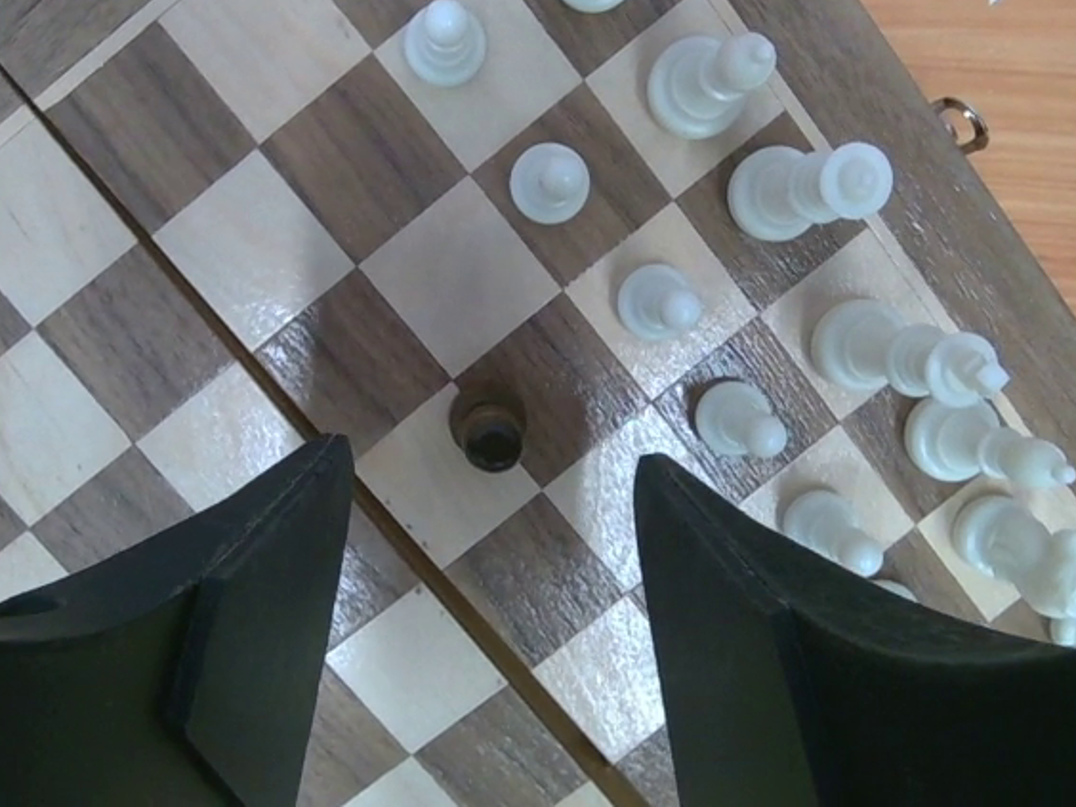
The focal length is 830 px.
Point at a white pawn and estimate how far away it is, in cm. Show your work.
Position in the image: (819, 519)
Edges: (791, 504), (882, 553)
Size in the image = sqrt((882 - 791)**2 + (553 - 504)**2) = 103 px
Actual size ~ 2.2 cm
Depth = focal length * actual size / size in the image = 830 * 2.2 / 103 = 17.7 cm
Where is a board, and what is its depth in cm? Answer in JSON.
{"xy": [206, 258], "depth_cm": 16.7}
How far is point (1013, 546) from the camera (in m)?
0.171
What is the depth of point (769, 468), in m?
0.180
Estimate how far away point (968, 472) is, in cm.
17.4
